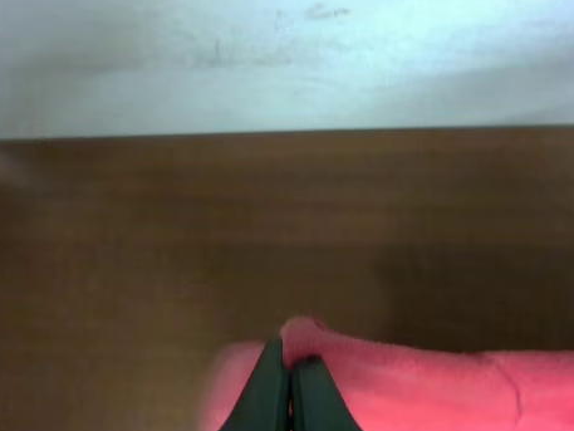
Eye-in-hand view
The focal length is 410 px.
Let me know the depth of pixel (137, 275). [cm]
approx. 46.8 cm
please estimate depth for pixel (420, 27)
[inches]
approx. 14.3 in
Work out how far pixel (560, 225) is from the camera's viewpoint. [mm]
approx. 420 mm
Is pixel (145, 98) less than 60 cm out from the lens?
yes
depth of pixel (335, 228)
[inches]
approx. 18.0 in
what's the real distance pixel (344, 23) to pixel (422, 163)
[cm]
approx. 18.9 cm
